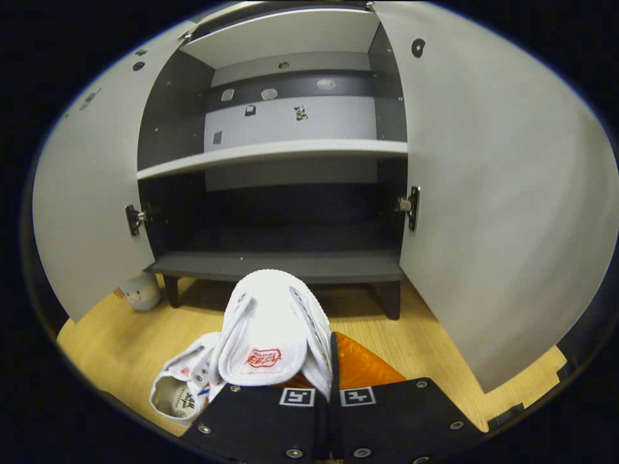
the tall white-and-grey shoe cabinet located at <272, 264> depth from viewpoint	326 mm
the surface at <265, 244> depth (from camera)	408 mm
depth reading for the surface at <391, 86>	266 mm
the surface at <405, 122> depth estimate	258 mm
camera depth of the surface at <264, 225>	543 mm
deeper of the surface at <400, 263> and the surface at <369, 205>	the surface at <369, 205>
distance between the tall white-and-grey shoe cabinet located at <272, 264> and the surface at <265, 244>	91 mm
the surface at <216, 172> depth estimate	541 mm
